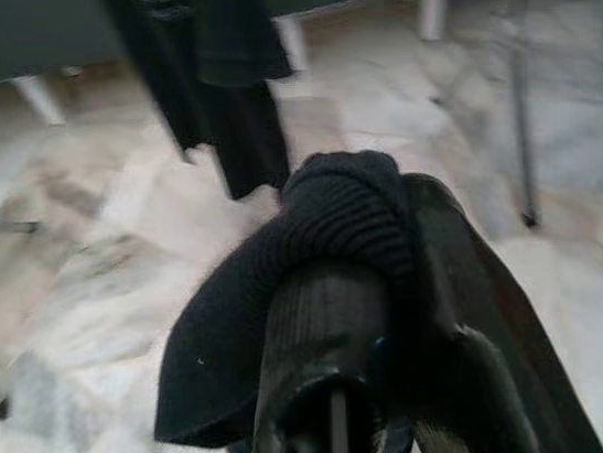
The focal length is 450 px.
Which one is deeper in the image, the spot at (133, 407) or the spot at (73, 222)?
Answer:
spot at (73, 222)
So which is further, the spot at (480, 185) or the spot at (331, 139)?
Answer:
spot at (331, 139)
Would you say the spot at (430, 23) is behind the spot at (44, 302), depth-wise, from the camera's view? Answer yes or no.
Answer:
yes
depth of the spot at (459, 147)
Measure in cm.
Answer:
99.2
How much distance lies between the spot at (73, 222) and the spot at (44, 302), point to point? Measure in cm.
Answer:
20.8
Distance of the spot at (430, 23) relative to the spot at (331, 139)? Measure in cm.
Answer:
45.4
